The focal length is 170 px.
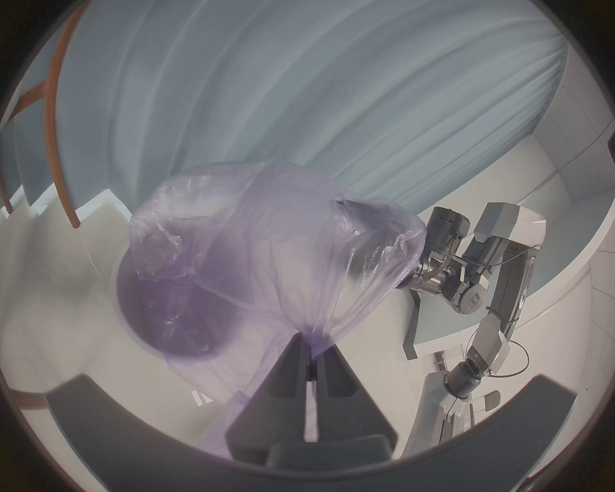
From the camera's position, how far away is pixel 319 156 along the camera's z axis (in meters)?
0.549

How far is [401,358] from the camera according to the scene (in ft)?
3.369

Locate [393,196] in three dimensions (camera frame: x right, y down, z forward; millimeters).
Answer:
(591, -346, 1048)

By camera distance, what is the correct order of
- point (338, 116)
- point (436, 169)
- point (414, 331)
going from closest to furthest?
point (338, 116) < point (436, 169) < point (414, 331)

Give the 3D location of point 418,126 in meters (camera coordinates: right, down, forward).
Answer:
(0.440, -0.479, 0.493)

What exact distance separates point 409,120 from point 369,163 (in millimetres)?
240

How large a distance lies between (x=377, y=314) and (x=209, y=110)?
1302 mm

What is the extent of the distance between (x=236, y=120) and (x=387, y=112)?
0.467 metres

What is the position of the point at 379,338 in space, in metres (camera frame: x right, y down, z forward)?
(0.457, 0.590, 0.934)

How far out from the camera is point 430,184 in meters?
1.061

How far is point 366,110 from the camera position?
1.380 feet

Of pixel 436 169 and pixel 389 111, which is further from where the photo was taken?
pixel 436 169

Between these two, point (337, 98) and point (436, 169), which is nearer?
point (337, 98)

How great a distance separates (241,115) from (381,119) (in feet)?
1.442

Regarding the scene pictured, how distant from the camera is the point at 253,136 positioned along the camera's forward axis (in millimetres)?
410

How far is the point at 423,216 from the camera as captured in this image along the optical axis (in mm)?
1657

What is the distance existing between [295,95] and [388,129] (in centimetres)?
34.1

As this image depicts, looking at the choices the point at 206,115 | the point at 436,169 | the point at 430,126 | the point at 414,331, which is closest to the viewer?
the point at 206,115

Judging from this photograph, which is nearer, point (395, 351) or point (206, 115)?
point (206, 115)

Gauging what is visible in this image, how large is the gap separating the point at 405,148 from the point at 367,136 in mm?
267

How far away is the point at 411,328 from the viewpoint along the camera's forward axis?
1.324 m

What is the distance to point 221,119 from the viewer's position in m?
0.279

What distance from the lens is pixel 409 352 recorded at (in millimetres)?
1065
